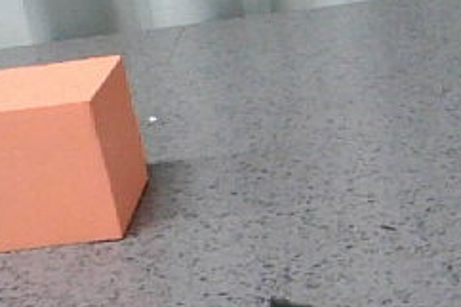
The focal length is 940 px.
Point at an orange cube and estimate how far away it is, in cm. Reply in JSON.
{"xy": [46, 142], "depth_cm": 37.8}
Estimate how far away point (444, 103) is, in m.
0.48
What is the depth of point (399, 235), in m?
0.36
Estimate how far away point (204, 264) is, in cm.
35.9
